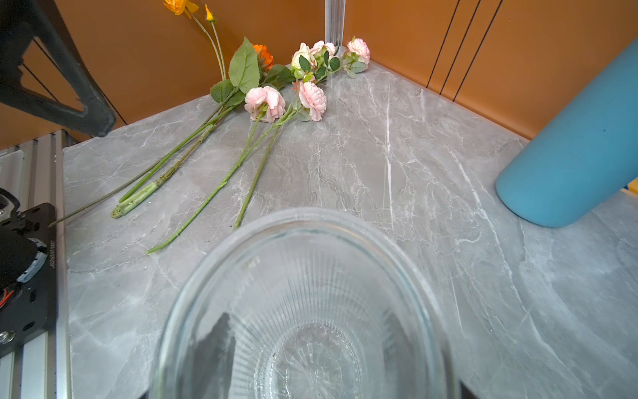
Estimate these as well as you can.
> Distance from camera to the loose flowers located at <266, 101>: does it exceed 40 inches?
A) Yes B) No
B) No
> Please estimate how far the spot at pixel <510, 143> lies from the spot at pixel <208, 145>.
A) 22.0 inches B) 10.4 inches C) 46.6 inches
A) 22.0 inches
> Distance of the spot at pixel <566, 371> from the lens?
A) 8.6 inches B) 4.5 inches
A) 8.6 inches
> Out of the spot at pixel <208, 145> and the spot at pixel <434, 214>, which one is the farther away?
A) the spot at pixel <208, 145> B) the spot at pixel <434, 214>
A) the spot at pixel <208, 145>
